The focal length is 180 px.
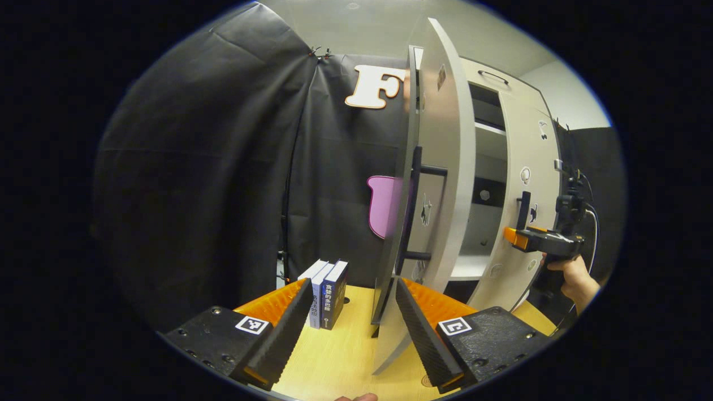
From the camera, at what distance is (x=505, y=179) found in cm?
57.4

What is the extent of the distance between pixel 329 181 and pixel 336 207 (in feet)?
0.413

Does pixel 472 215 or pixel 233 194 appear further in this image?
pixel 472 215

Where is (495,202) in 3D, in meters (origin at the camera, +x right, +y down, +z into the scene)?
(0.572, 0.008, 0.586)

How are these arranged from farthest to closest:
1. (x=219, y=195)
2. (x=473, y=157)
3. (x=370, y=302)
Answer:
(x=370, y=302) → (x=219, y=195) → (x=473, y=157)

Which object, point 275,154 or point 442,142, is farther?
point 275,154

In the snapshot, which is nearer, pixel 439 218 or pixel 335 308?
pixel 439 218

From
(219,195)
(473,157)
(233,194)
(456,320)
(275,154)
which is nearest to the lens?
(456,320)

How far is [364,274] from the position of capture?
775 millimetres

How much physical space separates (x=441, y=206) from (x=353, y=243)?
0.638 m

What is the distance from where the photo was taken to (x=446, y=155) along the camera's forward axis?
16.6 centimetres

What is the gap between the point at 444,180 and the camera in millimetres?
164

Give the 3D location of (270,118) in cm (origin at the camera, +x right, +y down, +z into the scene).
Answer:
(-30.0, -32.7, 52.1)

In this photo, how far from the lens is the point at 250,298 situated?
589 millimetres

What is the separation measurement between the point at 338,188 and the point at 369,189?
0.128 m

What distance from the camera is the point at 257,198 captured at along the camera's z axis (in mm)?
578

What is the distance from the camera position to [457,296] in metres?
0.521

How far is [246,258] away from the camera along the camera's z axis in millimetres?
564

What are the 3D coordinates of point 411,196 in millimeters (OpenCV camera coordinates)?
(49, -4, 155)

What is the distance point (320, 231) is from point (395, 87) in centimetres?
80.4

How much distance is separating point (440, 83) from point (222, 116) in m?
0.520

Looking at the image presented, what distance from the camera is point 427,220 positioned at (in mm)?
208

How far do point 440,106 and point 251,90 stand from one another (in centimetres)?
54.7
